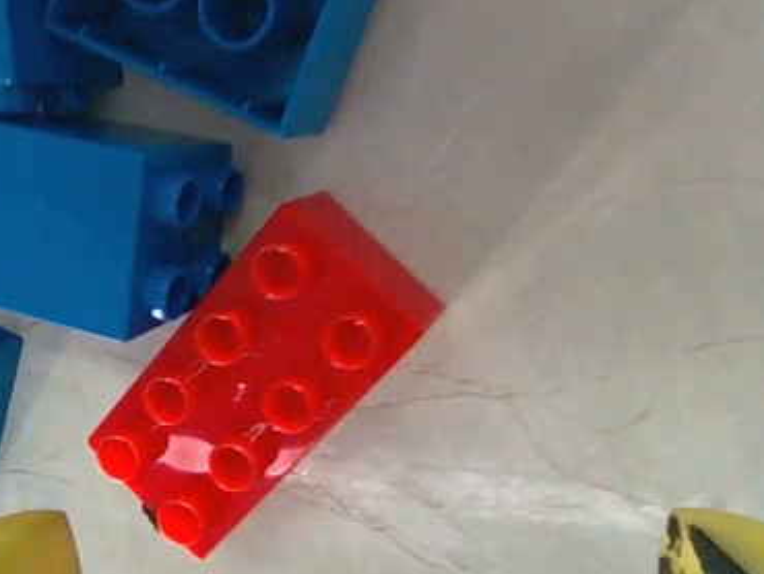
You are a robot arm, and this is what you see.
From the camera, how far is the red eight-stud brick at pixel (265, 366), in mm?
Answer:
137
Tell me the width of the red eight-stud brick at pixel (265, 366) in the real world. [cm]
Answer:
3.0
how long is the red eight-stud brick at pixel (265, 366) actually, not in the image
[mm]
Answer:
65
